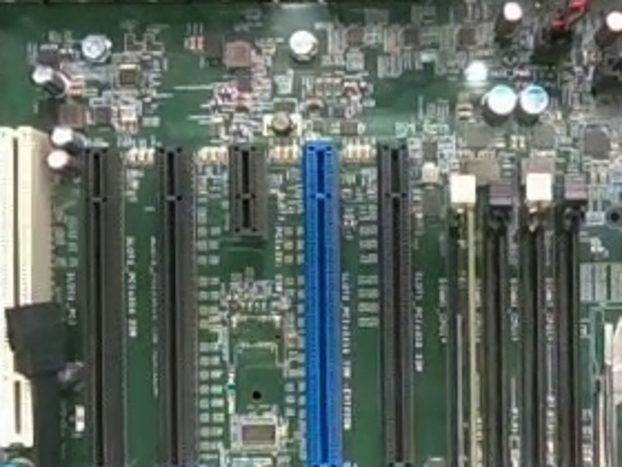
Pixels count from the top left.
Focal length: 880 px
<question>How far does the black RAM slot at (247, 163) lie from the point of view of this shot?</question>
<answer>0.242 metres</answer>
